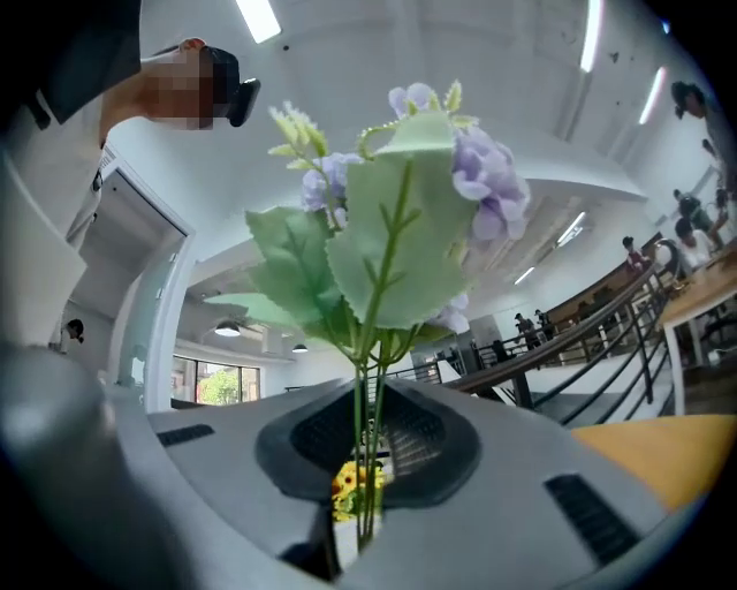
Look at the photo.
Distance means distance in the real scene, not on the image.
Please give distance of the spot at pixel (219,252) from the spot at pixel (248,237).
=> 34.1 cm
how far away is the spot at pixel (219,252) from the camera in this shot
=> 118.4 cm
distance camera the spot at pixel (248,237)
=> 115.6 cm
